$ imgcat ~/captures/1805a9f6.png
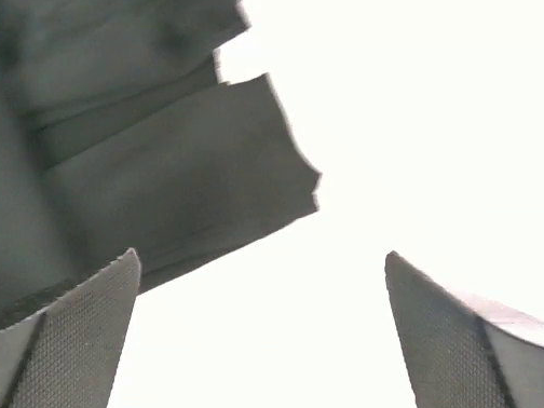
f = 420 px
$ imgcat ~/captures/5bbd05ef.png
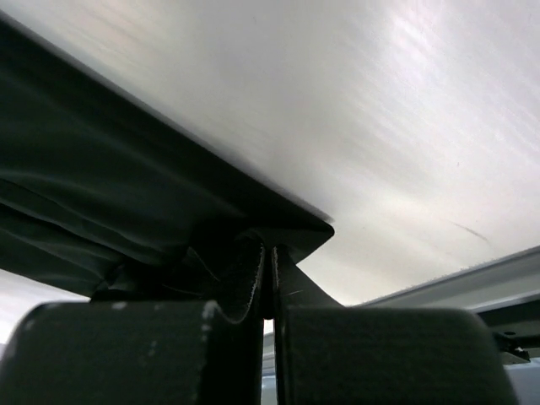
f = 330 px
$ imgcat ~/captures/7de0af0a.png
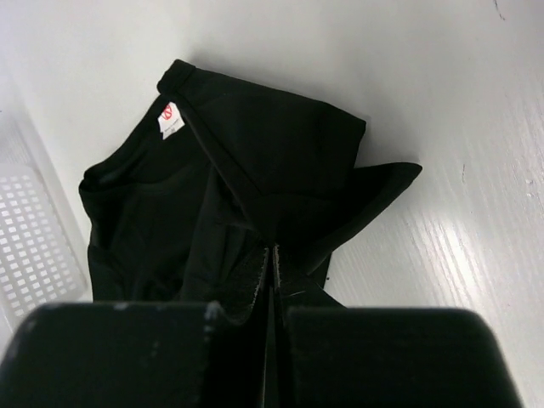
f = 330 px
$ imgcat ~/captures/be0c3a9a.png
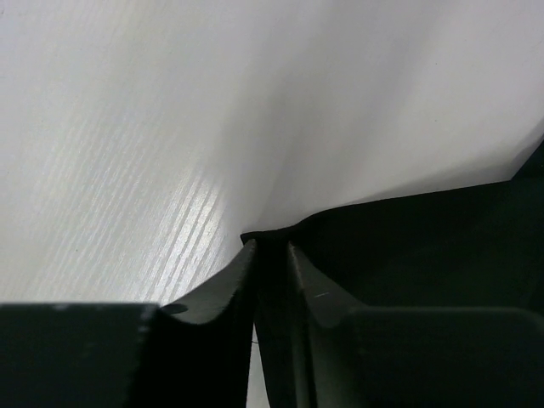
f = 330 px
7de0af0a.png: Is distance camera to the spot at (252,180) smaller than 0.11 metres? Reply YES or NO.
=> NO
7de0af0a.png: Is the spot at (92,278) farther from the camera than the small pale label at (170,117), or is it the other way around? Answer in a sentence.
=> Of the spot at (92,278) and the small pale label at (170,117), the one sitting further away is the spot at (92,278).
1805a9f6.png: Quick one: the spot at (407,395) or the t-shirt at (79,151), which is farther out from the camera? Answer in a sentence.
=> Between the t-shirt at (79,151) and the spot at (407,395), the more distant from the lens is the spot at (407,395).
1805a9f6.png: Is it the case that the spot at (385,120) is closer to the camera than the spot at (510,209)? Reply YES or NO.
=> YES
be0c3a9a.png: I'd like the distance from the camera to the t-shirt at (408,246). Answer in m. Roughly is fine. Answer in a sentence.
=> The t-shirt at (408,246) has a depth from the camera of 0.15 metres.
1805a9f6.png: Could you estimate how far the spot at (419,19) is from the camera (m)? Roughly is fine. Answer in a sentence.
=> The spot at (419,19) has a depth from the camera of 0.39 metres.
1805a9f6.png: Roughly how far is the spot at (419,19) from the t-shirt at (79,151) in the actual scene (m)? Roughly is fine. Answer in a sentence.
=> The actual distance between the spot at (419,19) and the t-shirt at (79,151) is close to 0.31 metres.
